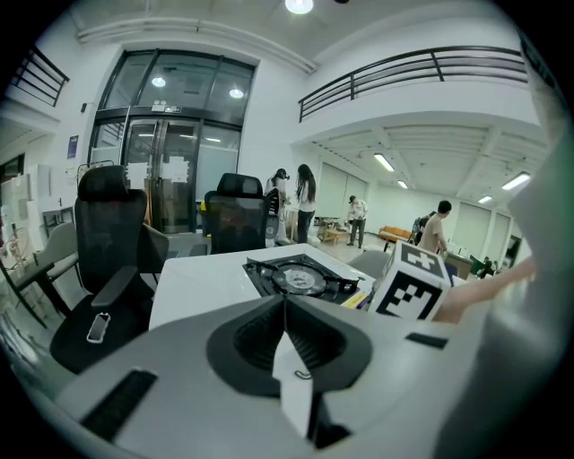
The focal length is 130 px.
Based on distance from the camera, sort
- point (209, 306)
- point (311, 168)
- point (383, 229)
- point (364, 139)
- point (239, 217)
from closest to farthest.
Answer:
point (209, 306) → point (239, 217) → point (364, 139) → point (311, 168) → point (383, 229)

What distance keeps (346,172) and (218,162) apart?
420.0 cm

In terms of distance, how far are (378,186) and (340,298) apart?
20.950ft

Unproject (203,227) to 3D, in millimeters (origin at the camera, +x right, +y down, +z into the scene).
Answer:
(-1762, -41, 2659)

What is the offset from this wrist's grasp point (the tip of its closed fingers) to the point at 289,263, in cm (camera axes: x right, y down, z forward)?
(0.3, 4.0, 25.5)

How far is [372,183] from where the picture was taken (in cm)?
514.1

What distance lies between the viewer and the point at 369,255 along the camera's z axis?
0.793m

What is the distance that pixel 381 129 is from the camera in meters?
1.856

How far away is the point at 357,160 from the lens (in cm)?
390.3

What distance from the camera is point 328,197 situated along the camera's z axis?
4331mm

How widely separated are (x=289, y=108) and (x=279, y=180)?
7.375ft

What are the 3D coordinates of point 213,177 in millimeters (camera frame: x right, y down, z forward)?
(-1576, -1138, 2699)

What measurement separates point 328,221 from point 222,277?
4.211 metres

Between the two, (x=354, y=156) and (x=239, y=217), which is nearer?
(x=239, y=217)

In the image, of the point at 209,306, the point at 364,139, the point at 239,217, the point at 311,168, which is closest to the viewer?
the point at 209,306

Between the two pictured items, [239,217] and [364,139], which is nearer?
[239,217]

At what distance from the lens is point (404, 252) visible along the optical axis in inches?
4.77

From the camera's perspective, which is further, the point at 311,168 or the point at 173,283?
the point at 311,168

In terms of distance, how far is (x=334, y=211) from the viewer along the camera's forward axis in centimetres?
468.6

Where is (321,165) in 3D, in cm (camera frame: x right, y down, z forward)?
(109.1, -191.4, 376.2)

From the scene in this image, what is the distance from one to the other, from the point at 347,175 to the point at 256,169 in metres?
3.463

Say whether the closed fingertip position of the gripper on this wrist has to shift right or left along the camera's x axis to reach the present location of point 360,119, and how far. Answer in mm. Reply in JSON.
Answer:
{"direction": "right", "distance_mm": 1120}

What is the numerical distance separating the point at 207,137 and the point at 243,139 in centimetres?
80.4

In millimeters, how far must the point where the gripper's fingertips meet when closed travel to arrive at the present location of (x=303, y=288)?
186

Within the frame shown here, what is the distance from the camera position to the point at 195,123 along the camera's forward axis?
2.092m

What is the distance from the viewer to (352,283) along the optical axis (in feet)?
0.936

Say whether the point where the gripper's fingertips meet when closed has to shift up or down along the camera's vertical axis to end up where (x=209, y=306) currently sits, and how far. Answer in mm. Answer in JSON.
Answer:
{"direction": "down", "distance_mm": 133}
